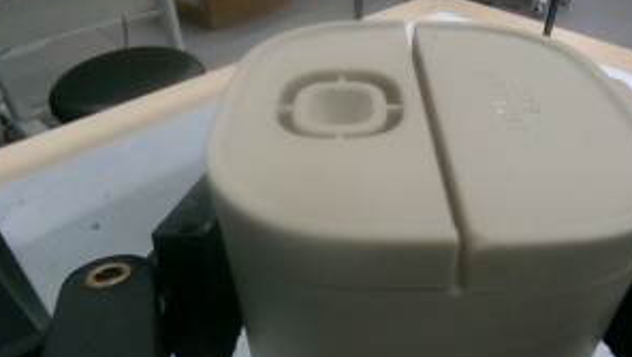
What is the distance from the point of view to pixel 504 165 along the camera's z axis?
58mm

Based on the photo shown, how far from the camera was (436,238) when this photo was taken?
5.2 cm

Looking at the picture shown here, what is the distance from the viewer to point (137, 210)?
34.4 centimetres

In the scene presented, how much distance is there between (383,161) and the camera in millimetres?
61

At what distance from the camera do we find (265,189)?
2.30 inches

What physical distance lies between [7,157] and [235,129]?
442mm

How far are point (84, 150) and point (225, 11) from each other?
6.410 feet

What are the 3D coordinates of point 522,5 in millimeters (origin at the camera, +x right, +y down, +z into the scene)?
(1116, -937, 2381)

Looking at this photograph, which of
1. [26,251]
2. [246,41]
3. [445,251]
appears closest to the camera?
[445,251]

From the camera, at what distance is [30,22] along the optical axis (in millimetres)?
1511

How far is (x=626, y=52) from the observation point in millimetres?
549

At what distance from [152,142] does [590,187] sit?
0.392 m

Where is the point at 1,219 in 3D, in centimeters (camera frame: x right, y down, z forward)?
(-21.6, 2.8, 34.2)

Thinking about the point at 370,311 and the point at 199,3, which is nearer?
the point at 370,311

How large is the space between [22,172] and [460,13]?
0.559 m

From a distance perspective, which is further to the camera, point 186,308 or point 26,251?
point 26,251

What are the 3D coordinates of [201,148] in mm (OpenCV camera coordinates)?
(-94, -25, 397)

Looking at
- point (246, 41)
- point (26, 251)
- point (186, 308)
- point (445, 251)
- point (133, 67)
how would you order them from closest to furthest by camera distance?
point (445, 251)
point (186, 308)
point (26, 251)
point (133, 67)
point (246, 41)

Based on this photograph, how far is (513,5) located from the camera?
2.386 m

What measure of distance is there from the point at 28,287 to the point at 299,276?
0.974 feet

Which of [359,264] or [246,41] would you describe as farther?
[246,41]

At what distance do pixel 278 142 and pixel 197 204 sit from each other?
0.025 metres

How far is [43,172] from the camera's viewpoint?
1.245ft
